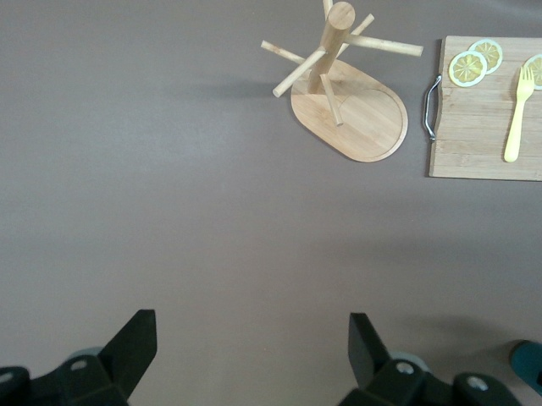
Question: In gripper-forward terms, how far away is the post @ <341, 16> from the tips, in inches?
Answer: 5.9 in

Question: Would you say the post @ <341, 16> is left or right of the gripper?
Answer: Right

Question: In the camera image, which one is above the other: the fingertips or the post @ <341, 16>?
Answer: The post @ <341, 16>

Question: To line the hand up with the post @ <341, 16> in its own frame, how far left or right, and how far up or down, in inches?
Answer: 2.8 in right; 8.8 in up

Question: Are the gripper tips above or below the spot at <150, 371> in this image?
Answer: Above

